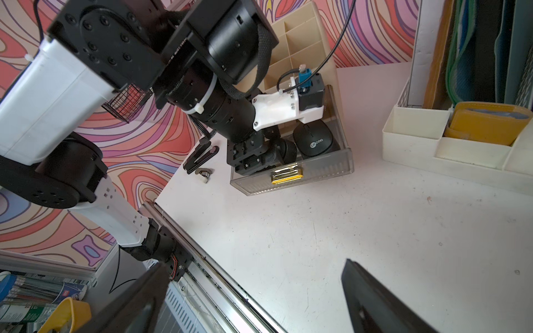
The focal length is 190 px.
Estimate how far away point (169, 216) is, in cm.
66.0
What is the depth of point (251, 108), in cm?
25.2
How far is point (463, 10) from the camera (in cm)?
23.6
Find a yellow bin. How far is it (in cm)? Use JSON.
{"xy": [73, 309], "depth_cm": 53.8}
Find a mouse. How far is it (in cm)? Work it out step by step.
Pixel: (315, 141)
Edges: (294, 143), (331, 133)
Size in pixels = sqrt((331 - 294)**2 + (143 - 133)**2) = 38 px
Real size ~ 6.1 cm
Depth = focal length * real size / size in pixels = 190 * 6.1 / 38 = 30.5 cm
